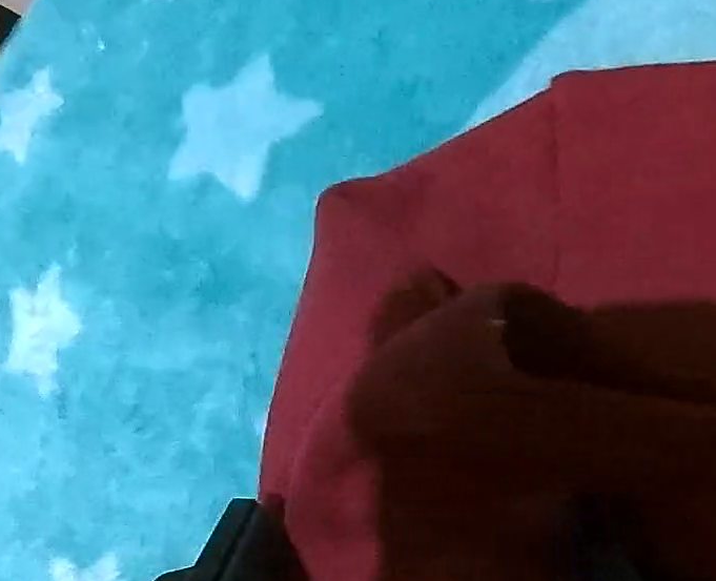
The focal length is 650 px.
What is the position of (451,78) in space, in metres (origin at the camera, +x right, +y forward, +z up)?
(0.025, 0.170, 0.059)

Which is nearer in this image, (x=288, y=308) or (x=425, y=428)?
(x=425, y=428)

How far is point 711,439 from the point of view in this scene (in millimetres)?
102

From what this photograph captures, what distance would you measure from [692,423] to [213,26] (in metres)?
0.21

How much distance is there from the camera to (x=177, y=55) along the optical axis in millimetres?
234

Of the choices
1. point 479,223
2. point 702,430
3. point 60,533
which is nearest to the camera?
point 702,430

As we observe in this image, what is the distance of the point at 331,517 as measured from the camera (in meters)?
0.12

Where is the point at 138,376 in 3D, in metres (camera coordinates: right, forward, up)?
(-0.071, 0.198, -0.026)

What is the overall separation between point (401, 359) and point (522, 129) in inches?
2.62

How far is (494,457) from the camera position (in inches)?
4.39

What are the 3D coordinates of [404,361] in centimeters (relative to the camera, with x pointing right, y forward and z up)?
(0.9, 12.0, -1.3)

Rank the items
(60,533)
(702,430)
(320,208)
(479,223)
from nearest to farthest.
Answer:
1. (702,430)
2. (479,223)
3. (320,208)
4. (60,533)

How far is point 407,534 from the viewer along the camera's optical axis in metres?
0.11

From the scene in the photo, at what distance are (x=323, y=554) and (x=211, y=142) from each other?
0.465 feet

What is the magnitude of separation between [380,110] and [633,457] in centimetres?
11.7

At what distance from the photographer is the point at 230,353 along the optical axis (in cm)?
18.1

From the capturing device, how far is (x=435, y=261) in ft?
0.50

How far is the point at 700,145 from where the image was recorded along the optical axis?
0.402 ft

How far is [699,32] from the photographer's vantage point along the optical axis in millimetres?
139

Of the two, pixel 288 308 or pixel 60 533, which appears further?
pixel 60 533

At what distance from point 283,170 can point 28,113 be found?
0.577 feet

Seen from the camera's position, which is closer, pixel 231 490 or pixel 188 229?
pixel 231 490
